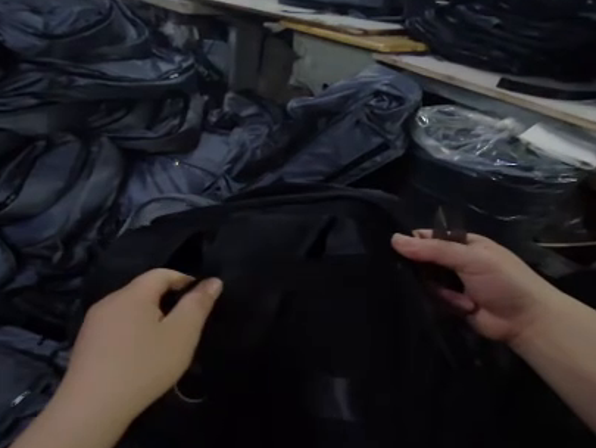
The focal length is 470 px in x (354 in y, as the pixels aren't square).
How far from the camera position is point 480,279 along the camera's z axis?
290mm

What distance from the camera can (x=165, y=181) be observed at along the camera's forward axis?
1248 mm

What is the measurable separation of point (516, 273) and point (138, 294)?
23.2cm

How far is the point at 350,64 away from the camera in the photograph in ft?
4.094

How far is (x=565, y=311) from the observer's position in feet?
0.927

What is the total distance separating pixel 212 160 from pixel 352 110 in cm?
49.9

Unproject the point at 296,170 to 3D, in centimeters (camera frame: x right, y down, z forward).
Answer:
(-0.4, -15.2, 103.0)

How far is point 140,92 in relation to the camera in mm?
1176

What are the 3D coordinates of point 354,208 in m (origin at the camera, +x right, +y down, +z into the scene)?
(0.040, -0.014, 0.332)

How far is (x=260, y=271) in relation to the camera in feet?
1.074

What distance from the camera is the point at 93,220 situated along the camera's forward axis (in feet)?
3.538

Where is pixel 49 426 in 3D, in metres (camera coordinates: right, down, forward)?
(-0.121, 0.131, 0.216)

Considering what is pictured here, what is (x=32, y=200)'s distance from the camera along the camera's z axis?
1.029 metres

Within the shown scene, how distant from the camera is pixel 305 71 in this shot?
1.399 m
